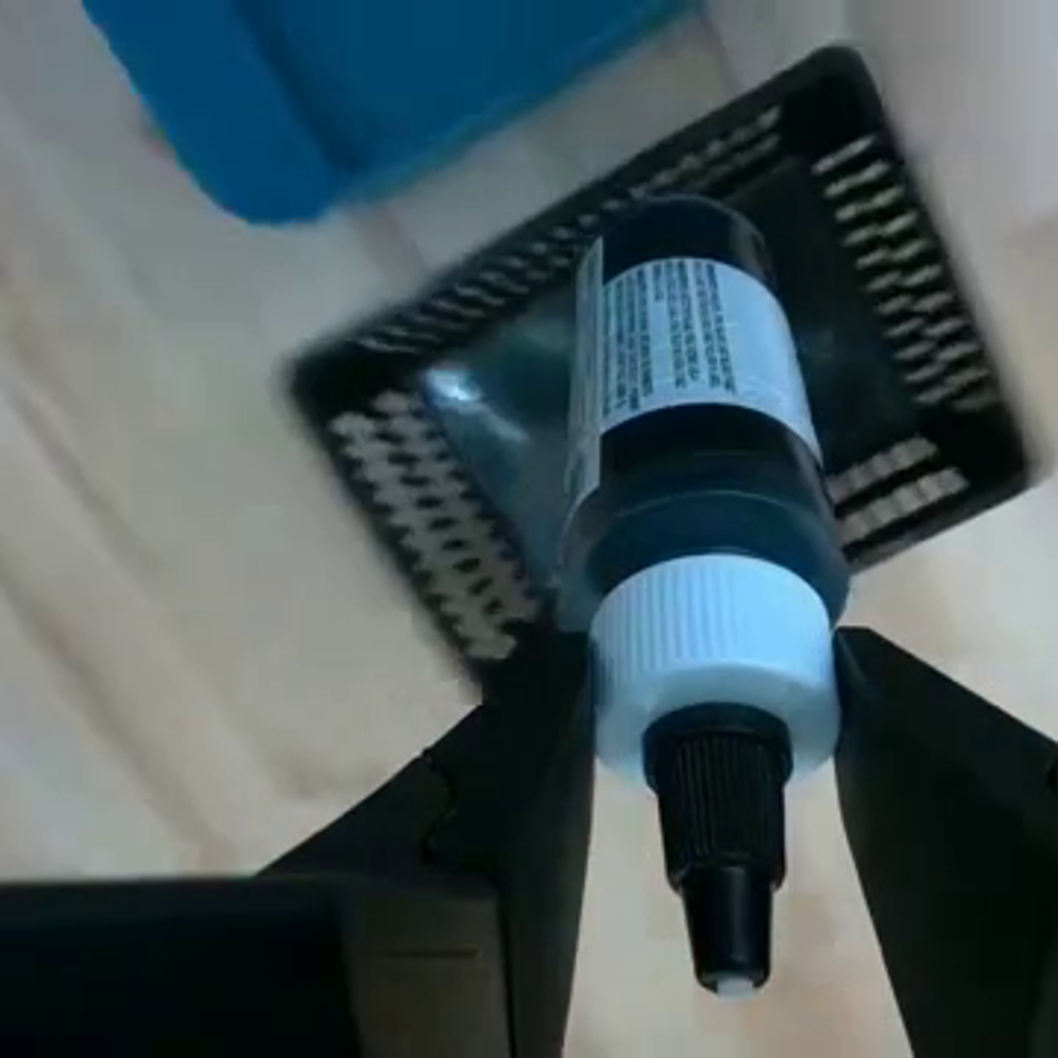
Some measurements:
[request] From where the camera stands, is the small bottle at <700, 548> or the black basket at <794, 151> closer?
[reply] The small bottle.
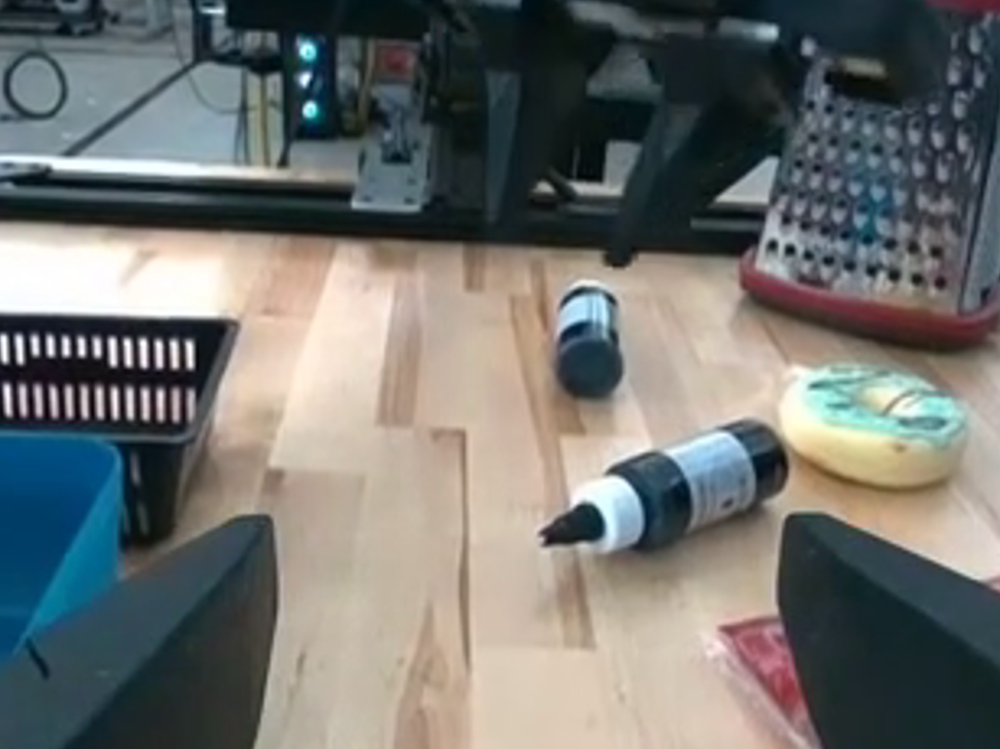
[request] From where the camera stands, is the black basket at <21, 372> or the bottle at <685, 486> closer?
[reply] The bottle.
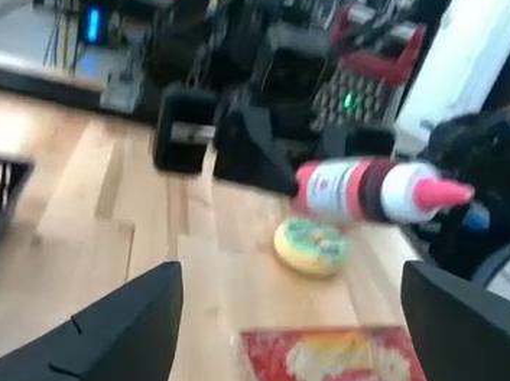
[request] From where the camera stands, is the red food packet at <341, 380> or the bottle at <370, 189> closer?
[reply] The bottle.
